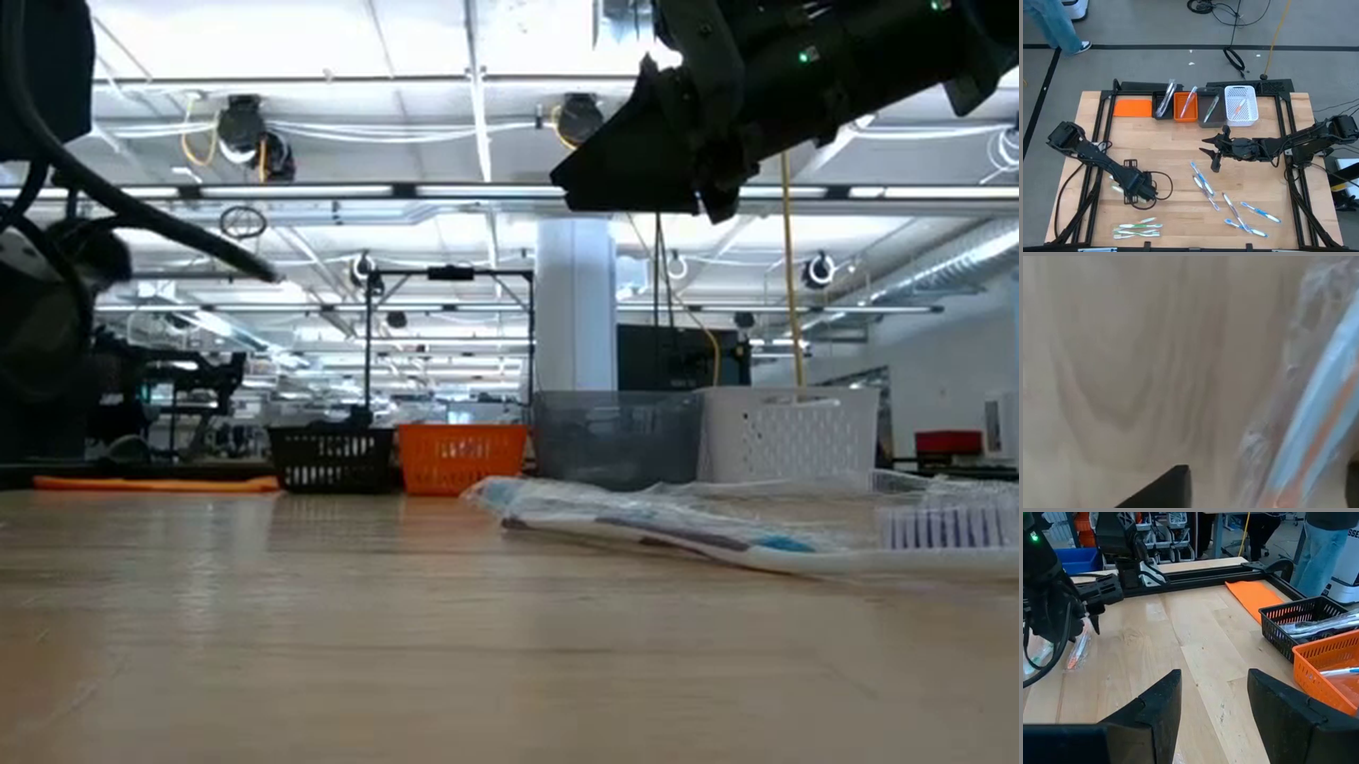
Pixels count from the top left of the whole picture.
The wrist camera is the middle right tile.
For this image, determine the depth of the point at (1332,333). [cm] Approximately 8.9 cm.
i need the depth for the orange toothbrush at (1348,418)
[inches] The depth is 3.9 in.
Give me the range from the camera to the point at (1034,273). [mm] Roughly 104 mm.
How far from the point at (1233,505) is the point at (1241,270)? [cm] Close to 7.5 cm.
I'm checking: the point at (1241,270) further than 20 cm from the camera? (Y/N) N
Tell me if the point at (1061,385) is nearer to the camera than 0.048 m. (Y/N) N
